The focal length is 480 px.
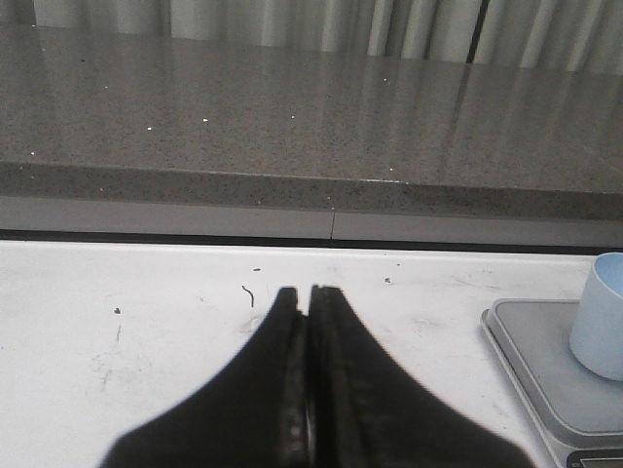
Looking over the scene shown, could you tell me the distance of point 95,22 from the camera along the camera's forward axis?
3.346 feet

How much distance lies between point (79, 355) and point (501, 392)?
1.183 ft

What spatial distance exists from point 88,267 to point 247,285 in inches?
6.63

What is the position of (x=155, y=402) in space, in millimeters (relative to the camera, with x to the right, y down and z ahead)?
(-122, 147, 374)

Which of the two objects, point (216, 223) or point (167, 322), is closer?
point (167, 322)

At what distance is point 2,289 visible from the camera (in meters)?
0.466

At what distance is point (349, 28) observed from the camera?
1.069 m

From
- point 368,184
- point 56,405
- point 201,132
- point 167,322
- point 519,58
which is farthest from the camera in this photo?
point 519,58

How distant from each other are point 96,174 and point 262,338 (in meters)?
0.464

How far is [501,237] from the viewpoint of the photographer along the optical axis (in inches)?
23.46

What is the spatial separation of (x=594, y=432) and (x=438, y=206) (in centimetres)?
27.2

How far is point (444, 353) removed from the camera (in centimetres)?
44.7

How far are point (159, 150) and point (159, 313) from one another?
190 millimetres

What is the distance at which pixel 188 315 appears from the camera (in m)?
0.459

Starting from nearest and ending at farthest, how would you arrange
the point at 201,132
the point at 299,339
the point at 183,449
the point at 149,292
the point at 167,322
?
the point at 183,449 → the point at 299,339 → the point at 167,322 → the point at 149,292 → the point at 201,132

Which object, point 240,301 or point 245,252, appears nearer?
point 240,301

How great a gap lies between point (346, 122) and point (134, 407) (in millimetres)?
458

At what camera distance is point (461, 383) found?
16.45 inches

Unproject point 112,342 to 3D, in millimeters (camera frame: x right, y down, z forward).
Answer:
(-175, 114, 421)

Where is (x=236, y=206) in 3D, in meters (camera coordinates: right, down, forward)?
(-0.086, -0.007, 0.535)

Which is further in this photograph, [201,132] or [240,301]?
[201,132]

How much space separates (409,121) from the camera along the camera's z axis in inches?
28.09

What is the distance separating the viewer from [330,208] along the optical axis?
0.545 metres
